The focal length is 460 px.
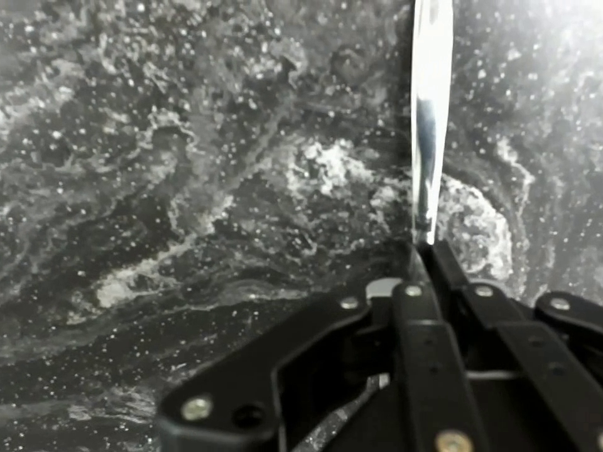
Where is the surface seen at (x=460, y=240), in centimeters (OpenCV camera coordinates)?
(5.9, 0.6, 16.8)

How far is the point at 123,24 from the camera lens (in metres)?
0.16

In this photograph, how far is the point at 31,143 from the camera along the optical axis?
0.17 meters

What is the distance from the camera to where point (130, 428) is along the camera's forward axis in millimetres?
200

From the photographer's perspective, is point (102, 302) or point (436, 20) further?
point (102, 302)

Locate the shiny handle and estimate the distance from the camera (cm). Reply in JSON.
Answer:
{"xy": [431, 119], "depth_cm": 14.9}

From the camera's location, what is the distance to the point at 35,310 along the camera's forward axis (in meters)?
0.19

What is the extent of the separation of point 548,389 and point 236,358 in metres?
0.06

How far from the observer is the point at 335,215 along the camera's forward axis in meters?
0.17

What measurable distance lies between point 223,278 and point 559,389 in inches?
4.97

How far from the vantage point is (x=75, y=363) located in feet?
0.64

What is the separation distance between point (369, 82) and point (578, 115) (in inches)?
2.91

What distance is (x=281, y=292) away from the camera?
179mm

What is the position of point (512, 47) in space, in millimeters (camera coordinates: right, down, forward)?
(71, -60, 149)

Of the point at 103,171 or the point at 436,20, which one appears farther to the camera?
the point at 103,171

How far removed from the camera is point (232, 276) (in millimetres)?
179

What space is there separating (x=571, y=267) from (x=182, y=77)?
15.8 centimetres
